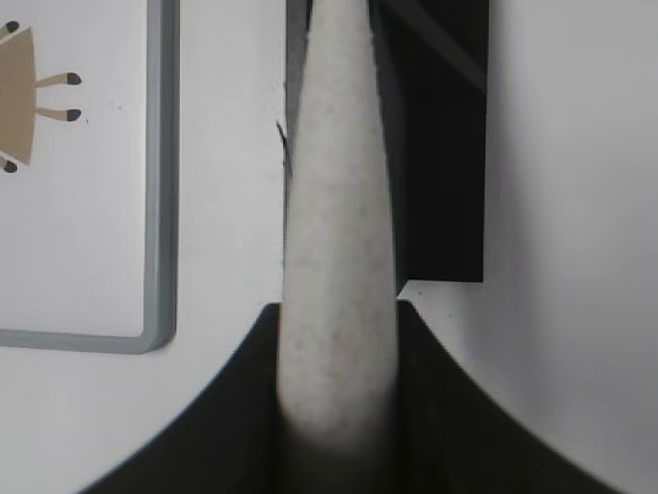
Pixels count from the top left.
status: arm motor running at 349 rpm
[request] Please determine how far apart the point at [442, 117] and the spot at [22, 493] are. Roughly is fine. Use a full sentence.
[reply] The spot at [22, 493] lies at a distance from the point at [442, 117] of about 26 centimetres.
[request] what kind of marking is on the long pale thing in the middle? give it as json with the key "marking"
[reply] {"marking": "small faint speckles"}
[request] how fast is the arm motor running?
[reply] the arm motor is running at 349 rpm.
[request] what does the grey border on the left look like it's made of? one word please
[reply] plastic
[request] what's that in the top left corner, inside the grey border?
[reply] it's part of a picture of a tan animal with dark hooves.
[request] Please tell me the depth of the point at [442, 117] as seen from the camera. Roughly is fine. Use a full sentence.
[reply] The point at [442, 117] appears at a camera distance of 24 centimetres.
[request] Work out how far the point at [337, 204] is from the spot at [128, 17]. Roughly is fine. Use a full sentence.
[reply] The vector from the point at [337, 204] to the spot at [128, 17] has a length of 21 centimetres.
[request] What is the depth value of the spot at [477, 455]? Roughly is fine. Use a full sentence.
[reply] The range from the camera to the spot at [477, 455] is 7 centimetres.
